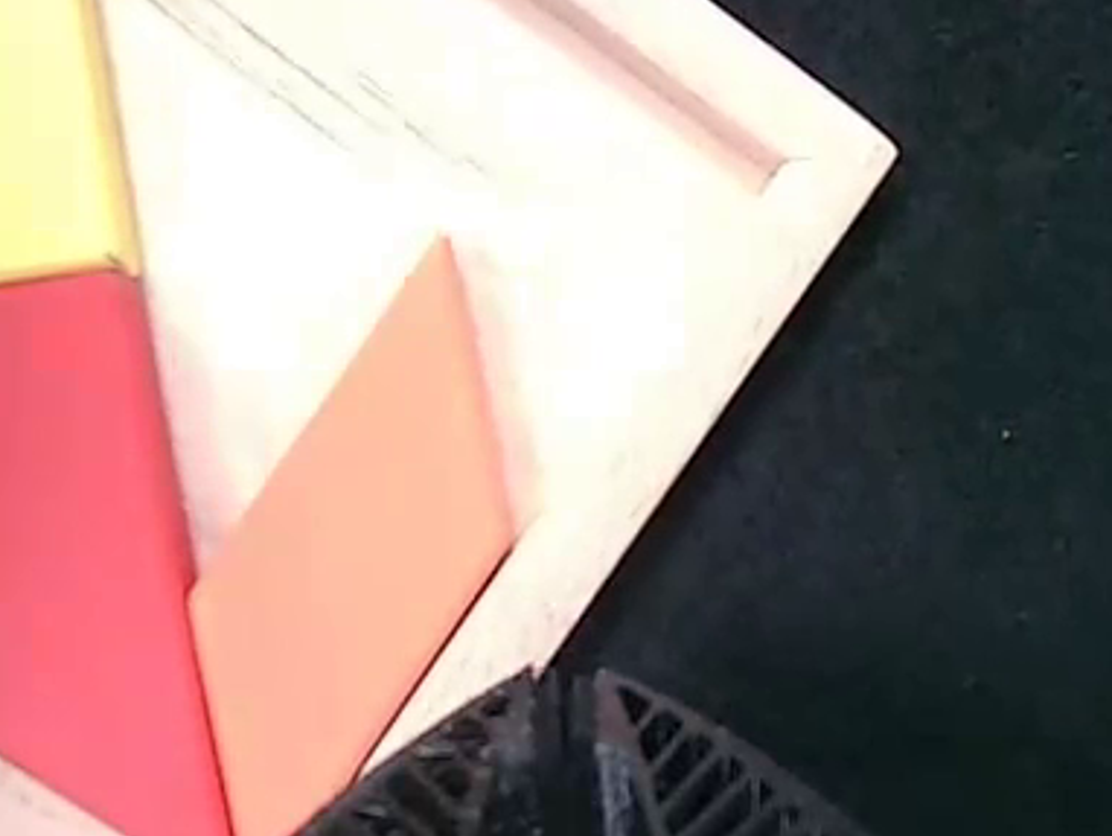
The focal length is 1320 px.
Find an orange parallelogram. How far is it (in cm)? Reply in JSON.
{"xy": [350, 572], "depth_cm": 15.4}
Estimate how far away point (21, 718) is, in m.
0.148
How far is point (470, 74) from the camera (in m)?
0.157
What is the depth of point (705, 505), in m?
0.161
